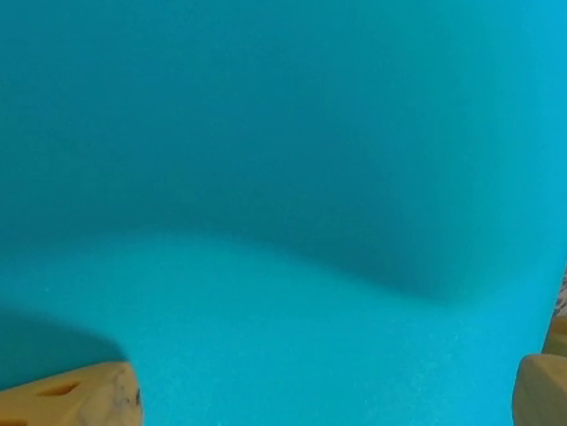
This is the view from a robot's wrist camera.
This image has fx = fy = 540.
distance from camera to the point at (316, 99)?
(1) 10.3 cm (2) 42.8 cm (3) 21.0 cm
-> (1) 10.3 cm
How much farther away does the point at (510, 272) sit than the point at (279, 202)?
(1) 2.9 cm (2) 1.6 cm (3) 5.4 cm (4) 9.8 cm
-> (3) 5.4 cm
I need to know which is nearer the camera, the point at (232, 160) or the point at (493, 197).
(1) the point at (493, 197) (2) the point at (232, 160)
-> (2) the point at (232, 160)
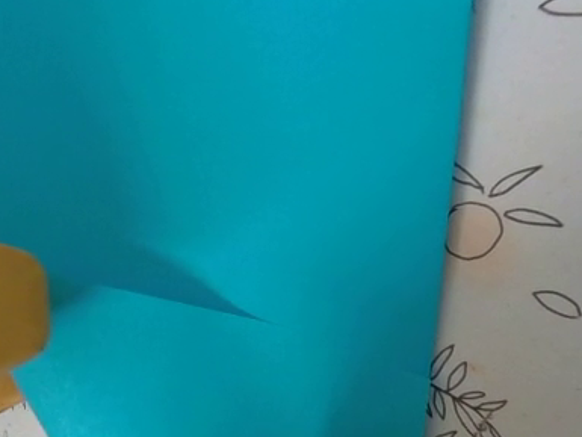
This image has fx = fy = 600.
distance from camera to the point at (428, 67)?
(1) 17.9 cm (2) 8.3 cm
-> (2) 8.3 cm
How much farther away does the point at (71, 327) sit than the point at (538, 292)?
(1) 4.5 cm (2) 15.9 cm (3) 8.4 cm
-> (1) 4.5 cm
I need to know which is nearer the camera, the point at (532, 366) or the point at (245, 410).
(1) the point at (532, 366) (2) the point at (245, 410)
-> (1) the point at (532, 366)
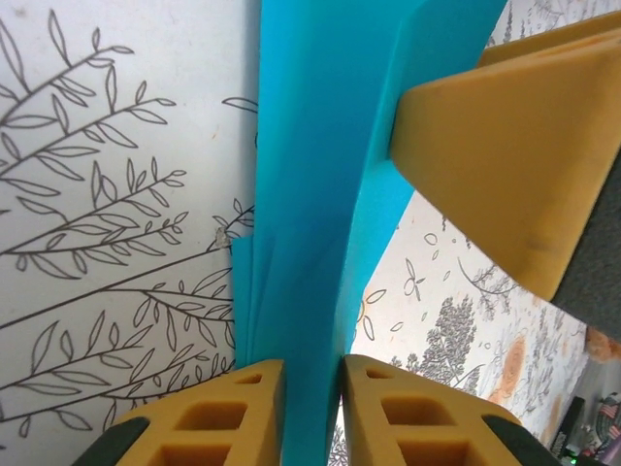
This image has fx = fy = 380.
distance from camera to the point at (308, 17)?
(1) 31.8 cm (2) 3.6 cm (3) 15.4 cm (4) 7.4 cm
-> (4) 7.4 cm
